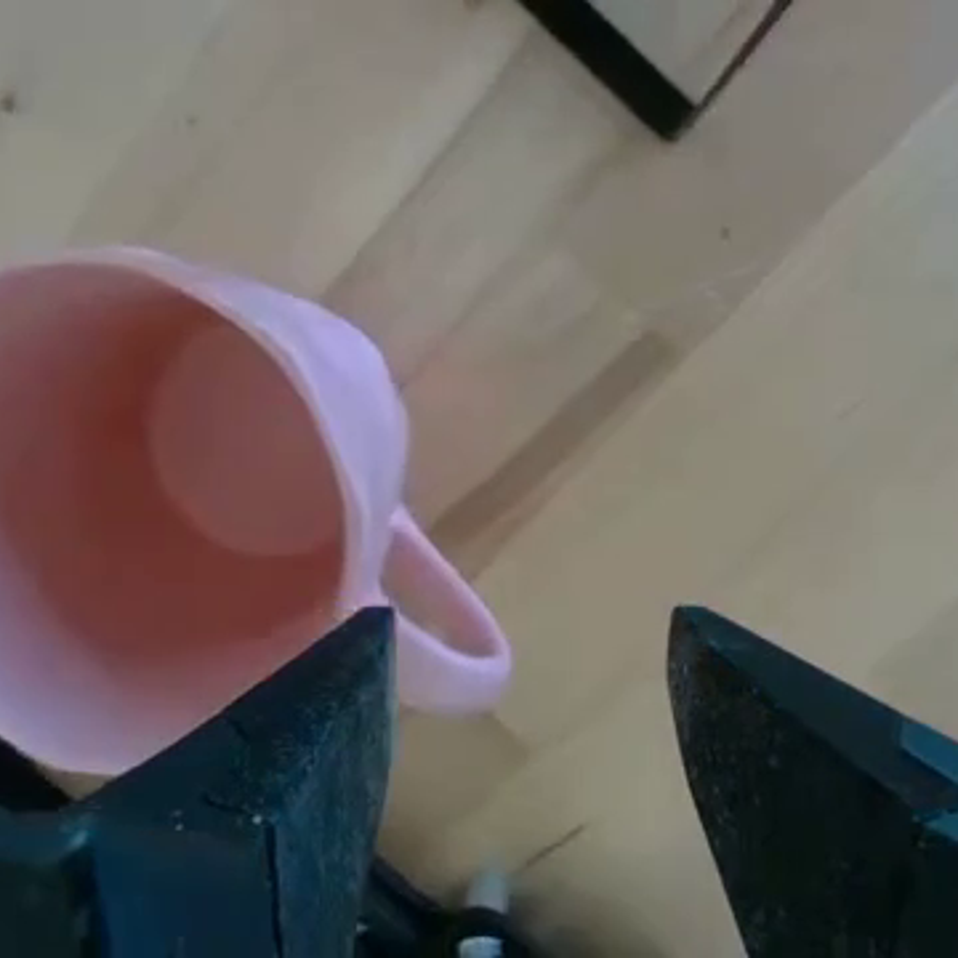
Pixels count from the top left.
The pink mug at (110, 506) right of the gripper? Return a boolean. False
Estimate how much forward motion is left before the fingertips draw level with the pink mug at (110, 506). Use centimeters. 9.4
